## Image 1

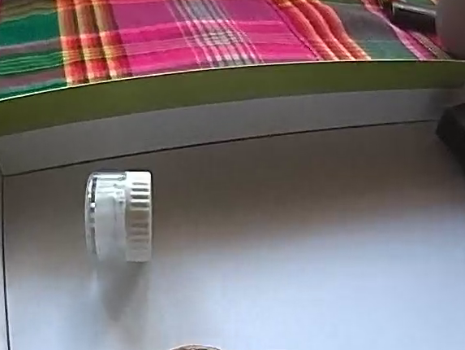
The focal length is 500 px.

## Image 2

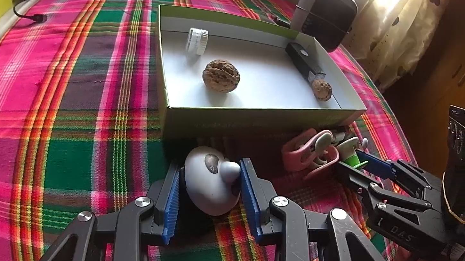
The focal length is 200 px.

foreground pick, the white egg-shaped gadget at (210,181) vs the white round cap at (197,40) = white egg-shaped gadget
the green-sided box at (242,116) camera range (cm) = 12.9
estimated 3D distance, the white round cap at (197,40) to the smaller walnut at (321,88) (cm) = 15.2
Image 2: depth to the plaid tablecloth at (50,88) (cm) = 12.8
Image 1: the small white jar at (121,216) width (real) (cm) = 1.9
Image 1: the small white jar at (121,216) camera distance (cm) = 13.6
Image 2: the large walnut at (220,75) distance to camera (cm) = 15.6
